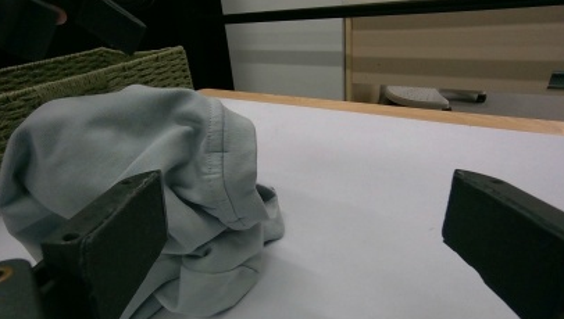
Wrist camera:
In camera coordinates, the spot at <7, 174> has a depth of 16.0 cm.
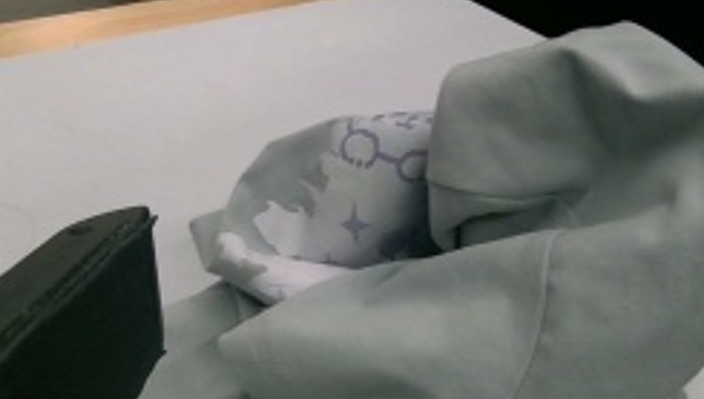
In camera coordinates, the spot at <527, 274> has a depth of 19.3 cm.
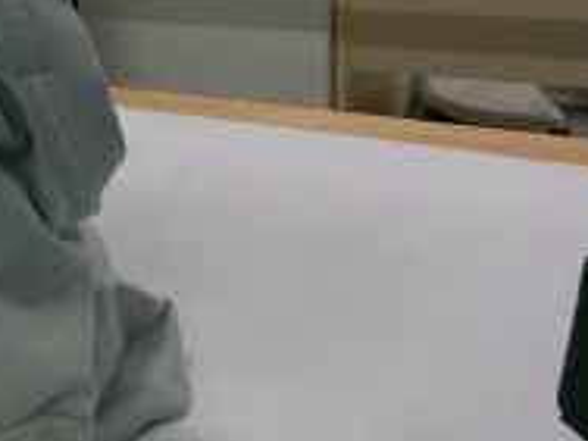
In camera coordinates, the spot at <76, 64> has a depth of 18.0 cm.
